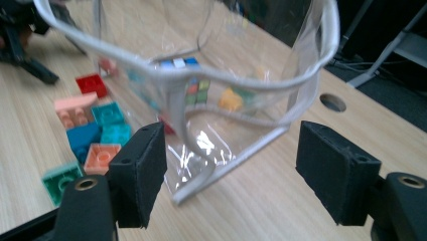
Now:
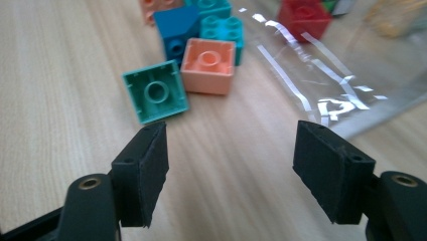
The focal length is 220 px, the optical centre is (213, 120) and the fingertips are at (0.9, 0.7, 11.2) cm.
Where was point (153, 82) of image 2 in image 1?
[64, 178]
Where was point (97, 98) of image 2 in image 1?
[23, 191]
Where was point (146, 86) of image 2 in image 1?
[59, 182]
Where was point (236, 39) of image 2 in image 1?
[122, 141]
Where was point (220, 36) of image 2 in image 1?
[113, 140]
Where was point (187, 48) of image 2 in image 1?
[89, 151]
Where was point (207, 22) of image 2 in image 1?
[106, 129]
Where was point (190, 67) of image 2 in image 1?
[91, 165]
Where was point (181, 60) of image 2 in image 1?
[85, 161]
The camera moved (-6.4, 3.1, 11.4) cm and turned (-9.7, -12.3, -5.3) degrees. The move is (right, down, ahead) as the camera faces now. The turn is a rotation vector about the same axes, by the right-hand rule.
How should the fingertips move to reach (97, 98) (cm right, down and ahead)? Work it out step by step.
Match in image 1: (23, 191)
Lens distortion: small
Without the rotation = (23, 191) rotated by (9.7, 12.3, 5.3) degrees = (94, 132)
Parallax in y = 132 - 98 = 34 px
Pixels from centre = 132 - 120 = 12 px
Depth = (focal length * move down - pixels from centre * move ahead) / parallax = (220 * 3.1 - 12 * 11.4) / 34 = (682 - 136.8) / 34 = 545.2 / 34 = 16.0 cm
Right of the camera = (x - centre x) * depth / focal length = (97 - 213) * 16.0 / 220 = -8.4 cm
Down from the camera = (y - centre y) * depth / focal length = (98 - 120) * 16.0 / 220 = -1.6 cm
Offset = (right, down, depth) - fingertips = (-8.4, -1.6, 16.0) - (0.9, 0.7, 11.2) = (-9.3, -2.3, 4.8) cm
Between the fingers? no
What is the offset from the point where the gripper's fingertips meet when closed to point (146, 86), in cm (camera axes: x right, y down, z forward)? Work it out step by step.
Match in image 1: (59, 182)
Lens distortion: small
Without the rotation = (59, 182) rotated by (9.7, 12.3, 5.3) degrees = (121, 128)
Parallax in y = 128 - 86 = 42 px
Pixels from centre = 128 - 120 = 8 px
Depth = (focal length * move down - pixels from centre * move ahead) / parallax = (220 * 3.1 - 8 * 11.4) / 42 = (682 - 91.2) / 42 = 590.8 / 42 = 14.1 cm
Right of the camera = (x - centre x) * depth / focal length = (146 - 213) * 14.1 / 220 = -4.3 cm
Down from the camera = (y - centre y) * depth / focal length = (86 - 120) * 14.1 / 220 = -2.2 cm
Offset = (right, down, depth) - fingertips = (-4.3, -2.2, 14.1) - (0.9, 0.7, 11.2) = (-5.2, -2.9, 2.9) cm
Between the fingers? no
